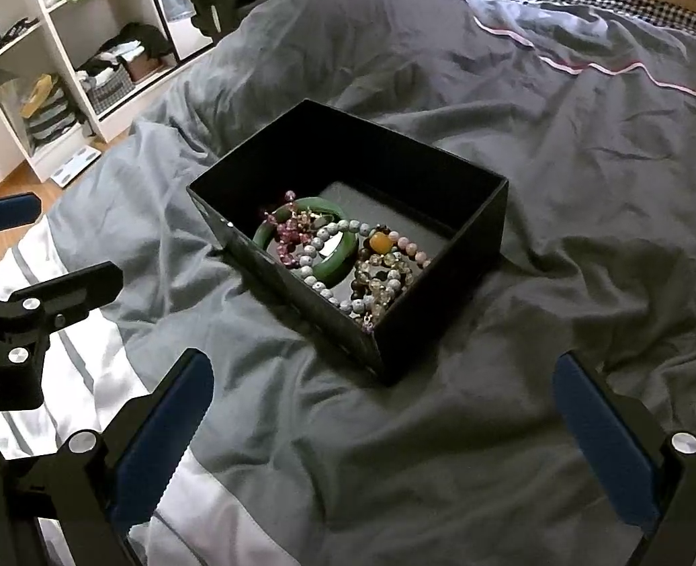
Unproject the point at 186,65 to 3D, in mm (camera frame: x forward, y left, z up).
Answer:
(1839, 874, 1103)

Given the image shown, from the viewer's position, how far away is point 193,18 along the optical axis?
4.158 feet

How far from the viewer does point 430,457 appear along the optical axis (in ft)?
0.63

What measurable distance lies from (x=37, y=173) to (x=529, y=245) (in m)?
2.25

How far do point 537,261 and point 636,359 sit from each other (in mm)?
87

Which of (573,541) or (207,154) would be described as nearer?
(573,541)

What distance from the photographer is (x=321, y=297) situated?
7.60 inches

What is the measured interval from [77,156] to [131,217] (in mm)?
1935

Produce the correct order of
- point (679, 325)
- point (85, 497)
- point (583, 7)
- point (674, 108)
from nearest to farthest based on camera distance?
point (85, 497) < point (679, 325) < point (674, 108) < point (583, 7)

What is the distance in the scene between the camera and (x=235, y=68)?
314 millimetres

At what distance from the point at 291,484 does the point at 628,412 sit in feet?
0.57

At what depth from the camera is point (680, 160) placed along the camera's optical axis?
0.24 m

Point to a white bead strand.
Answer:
(325, 293)

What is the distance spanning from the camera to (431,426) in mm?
188

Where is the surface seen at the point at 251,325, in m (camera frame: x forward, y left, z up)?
(0.248, 0.059, -0.026)

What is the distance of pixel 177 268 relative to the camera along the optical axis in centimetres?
28.5

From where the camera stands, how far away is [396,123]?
0.32m

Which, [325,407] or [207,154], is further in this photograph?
[207,154]
